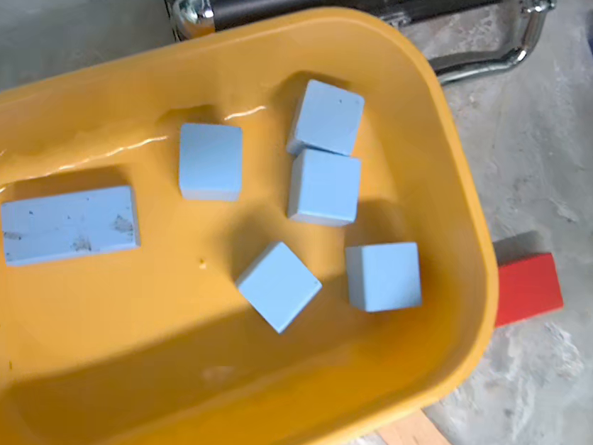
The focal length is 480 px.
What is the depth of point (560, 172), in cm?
29.3
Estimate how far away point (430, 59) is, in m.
0.286
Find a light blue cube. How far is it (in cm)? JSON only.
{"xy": [382, 267], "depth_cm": 23.7}
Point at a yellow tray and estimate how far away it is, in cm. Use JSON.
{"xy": [108, 365], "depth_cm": 24.1}
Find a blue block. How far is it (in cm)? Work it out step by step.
Location: (79, 223)
Edge pixels: (3, 235), (134, 217)
Apparent size = sqrt((134 - 3)**2 + (235 - 217)**2) = 132 px
True size ~ 6.1 cm
Distance = focal length * true size / apparent size = 480 * 6.1 / 132 = 22.2 cm
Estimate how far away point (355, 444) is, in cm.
26.0
